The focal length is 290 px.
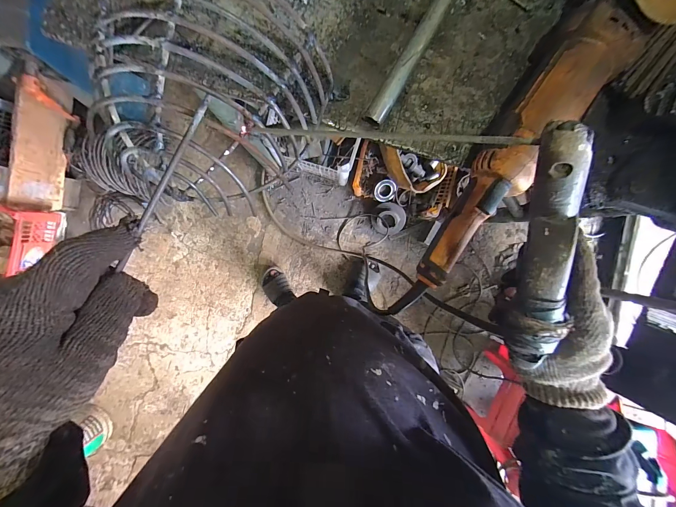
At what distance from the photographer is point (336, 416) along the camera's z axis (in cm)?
22.3

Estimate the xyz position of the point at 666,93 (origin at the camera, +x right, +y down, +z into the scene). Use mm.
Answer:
(326, -159, 291)

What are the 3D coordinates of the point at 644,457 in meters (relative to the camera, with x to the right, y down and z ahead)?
(0.862, 0.575, 0.823)

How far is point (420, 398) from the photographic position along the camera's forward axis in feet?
0.903

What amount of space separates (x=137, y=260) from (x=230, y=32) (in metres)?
1.212

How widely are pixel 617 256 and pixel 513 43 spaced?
1.329 m

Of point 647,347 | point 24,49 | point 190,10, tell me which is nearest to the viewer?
point 190,10

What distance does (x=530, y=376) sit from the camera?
259 millimetres

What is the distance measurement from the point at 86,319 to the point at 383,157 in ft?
3.262

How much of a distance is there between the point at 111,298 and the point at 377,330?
0.778ft

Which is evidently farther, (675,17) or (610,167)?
(610,167)

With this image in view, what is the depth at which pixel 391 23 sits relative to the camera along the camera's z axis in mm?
340

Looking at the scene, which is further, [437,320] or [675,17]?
[437,320]

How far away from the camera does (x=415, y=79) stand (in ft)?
1.131

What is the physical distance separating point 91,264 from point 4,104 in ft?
4.280

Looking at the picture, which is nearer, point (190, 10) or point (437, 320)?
point (190, 10)

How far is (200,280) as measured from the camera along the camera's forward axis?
1.255 metres

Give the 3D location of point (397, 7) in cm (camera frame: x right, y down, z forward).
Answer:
(6.9, -28.4, 33.9)

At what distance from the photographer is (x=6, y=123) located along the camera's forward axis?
97.3cm

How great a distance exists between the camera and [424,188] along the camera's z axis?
41.18 inches

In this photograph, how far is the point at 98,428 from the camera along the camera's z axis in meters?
1.249

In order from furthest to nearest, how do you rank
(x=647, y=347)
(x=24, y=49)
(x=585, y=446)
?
(x=647, y=347)
(x=24, y=49)
(x=585, y=446)

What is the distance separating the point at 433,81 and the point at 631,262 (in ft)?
4.464
